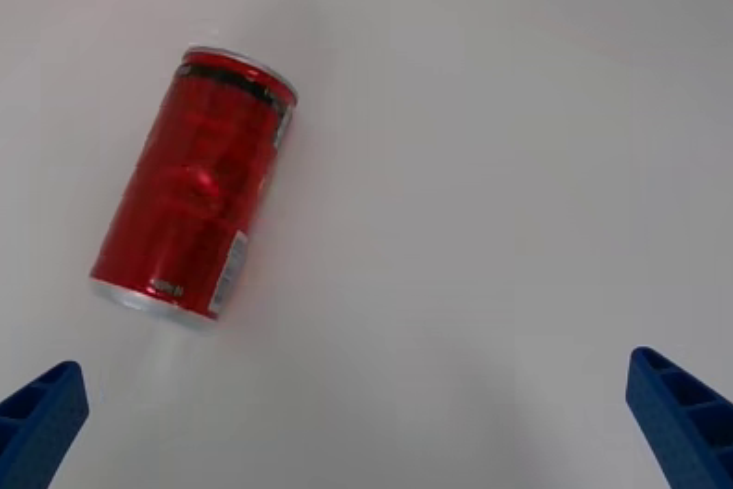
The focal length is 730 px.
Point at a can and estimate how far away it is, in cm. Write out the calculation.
Pixel: (195, 186)
Endpoints: (150, 306), (252, 66)
Size in pixels = √((252 − 150)² + (306 − 66)²) = 261 px
Actual size ≈ 10.2 cm
Distance from the camera = focal length × actual size ÷ size in pixels = 730 × 10.2 ÷ 261 = 28.5 cm
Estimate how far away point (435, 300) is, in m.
0.28
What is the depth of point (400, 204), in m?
0.30
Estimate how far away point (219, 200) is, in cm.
28.1
